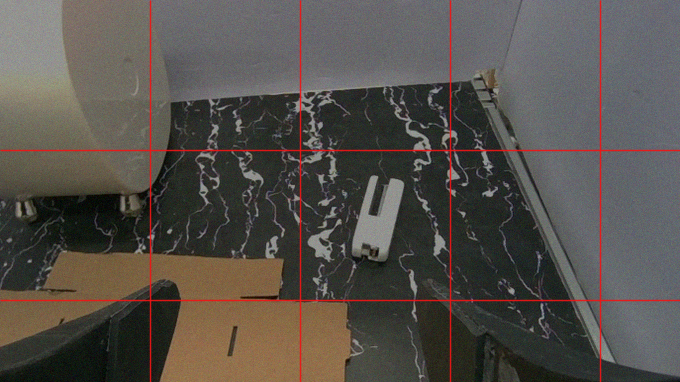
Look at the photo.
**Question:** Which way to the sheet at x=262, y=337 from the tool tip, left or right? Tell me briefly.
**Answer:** That's left.

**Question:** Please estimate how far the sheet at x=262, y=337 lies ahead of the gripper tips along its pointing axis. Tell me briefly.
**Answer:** Close to 4.1 inches.

